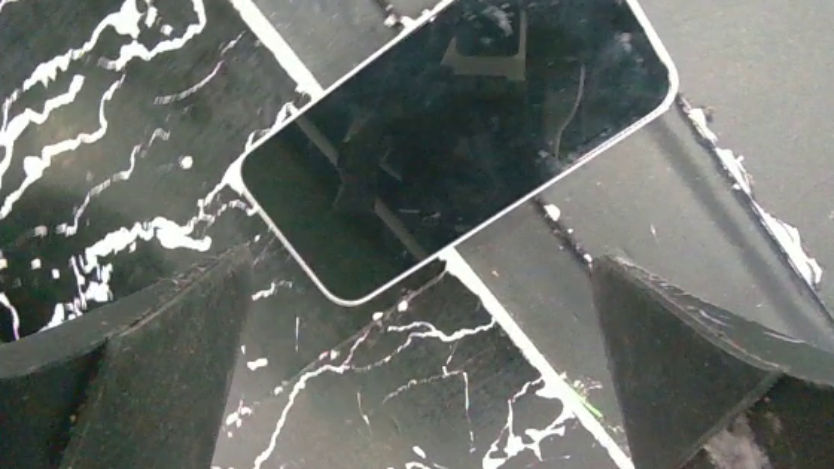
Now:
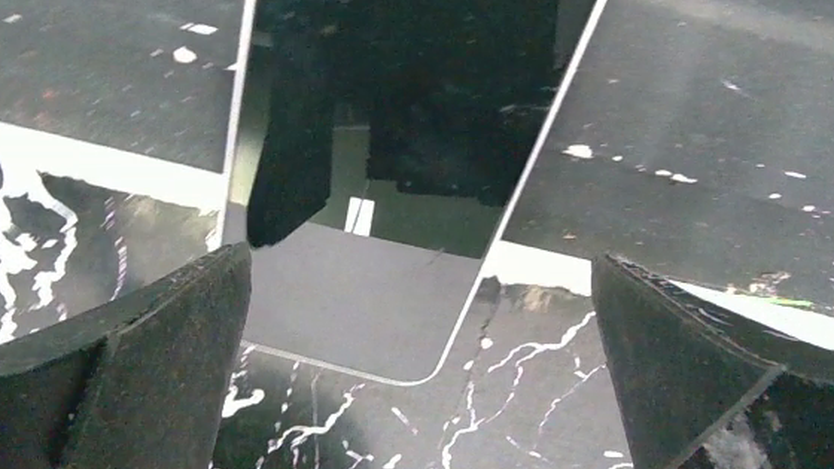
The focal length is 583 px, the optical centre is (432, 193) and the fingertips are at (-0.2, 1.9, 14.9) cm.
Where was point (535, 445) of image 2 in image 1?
[371, 411]
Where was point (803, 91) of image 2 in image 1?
[683, 258]
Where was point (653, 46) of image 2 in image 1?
[630, 179]
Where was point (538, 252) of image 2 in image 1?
[469, 270]
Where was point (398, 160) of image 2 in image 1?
[460, 139]
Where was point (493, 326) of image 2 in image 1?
[416, 297]
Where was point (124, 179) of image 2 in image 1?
[262, 30]
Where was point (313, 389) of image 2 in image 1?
[252, 267]
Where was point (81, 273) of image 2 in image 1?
[167, 64]
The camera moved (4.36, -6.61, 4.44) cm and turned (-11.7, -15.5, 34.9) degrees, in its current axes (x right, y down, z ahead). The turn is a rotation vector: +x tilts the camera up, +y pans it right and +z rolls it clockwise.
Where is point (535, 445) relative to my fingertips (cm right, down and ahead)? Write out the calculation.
Match in image 1: (371, 411)
Lens distortion: small
Corrected for the turn = (371, 411) rotated by (11.7, 15.5, -34.9) degrees = (619, 244)
Parallax in y = 244 − 445 = -201 px
Pixels from centre = 244 − 193 = 51 px
Depth = (focal length × move down − pixels from centre × move ahead) ÷ parallax = (583 × (-6.61) − 51 × 4.44) ÷ (-201) = (-3853.63 − 226.44) ÷ (-201) = -4080.07 ÷ (-201) = 20.3 cm
Right of the camera = (x − centre x) × depth ÷ focal length = (535 − 432) × 20.3 ÷ 583 = 3.6 cm
Down from the camera = (y − centre y) × depth ÷ focal length = (445 − 193) × 20.3 ÷ 583 = 8.8 cm
From the fingertips = (right, down, depth) − fingertips = (3.6, 8.8, 20.3) − (-0.2, 1.9, 14.9) = (3.8, 6.9, 5.4) cm
Between the fingers? no
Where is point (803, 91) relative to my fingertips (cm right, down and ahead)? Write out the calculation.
Match in image 1: (683, 258)
Lens distortion: small
Corrected for the turn = (683, 258) rotated by (11.7, 15.5, -34.9) degrees = (852, -96)
Parallax in y = -96 − 91 = -187 px
Pixels from centre = -96 − 193 = -289 px
Depth = (focal length × move down − pixels from centre × move ahead) ÷ parallax = (583 × (-6.61) − (-289) × 4.44) ÷ (-187) = (-3853.63 − (-1283.16)) ÷ (-187) = -2570.47 ÷ (-187) = 13.7 cm
Right of the camera = (x − centre x) × depth ÷ focal length = (803 − 432) × 13.7 ÷ 583 = 8.7 cm
Down from the camera = (y − centre y) × depth ÷ focal length = (91 − 193) × 13.7 ÷ 583 = -2.4 cm
From the fingertips = (right, down, depth) − fingertips = (8.7, -2.4, 13.7) − (-0.2, 1.9, 14.9) = (8.9, -4.3, -1.2) cm
Between the fingers? no
